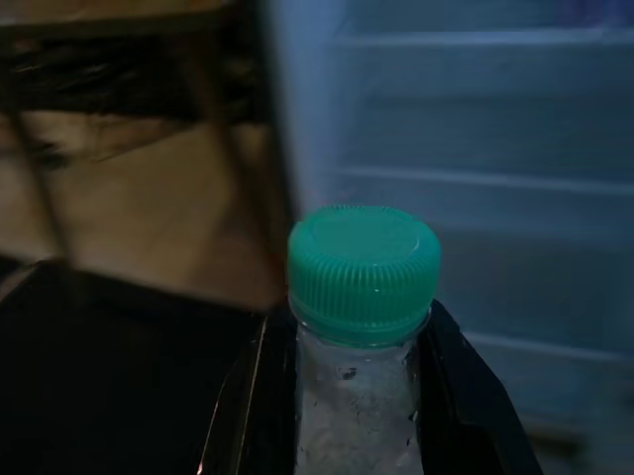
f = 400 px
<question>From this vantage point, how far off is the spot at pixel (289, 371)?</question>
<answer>About 0.078 m.</answer>
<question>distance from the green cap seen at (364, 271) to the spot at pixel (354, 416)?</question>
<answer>About 0.034 m.</answer>
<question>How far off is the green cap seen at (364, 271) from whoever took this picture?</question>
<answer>About 0.068 m.</answer>
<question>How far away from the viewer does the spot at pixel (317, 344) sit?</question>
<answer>About 0.076 m.</answer>
